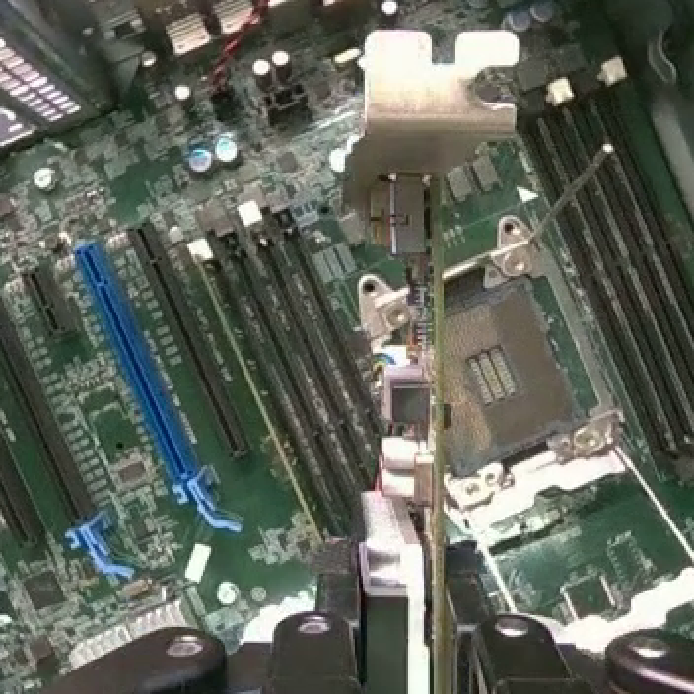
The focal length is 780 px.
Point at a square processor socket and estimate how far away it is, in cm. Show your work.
Location: (505, 387)
Edges: (504, 285), (510, 455)
Apparent span = √((510 − 504)² + (455 − 285)²) = 170 px
Real span ≈ 6.2 cm
Distance from the camera = focal length × real span ÷ apparent span = 780 × 6.2 ÷ 170 = 28.4 cm
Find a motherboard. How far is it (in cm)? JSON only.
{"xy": [111, 347], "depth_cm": 28.1}
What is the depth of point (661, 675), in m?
0.094
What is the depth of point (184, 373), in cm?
28.1
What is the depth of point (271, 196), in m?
0.265
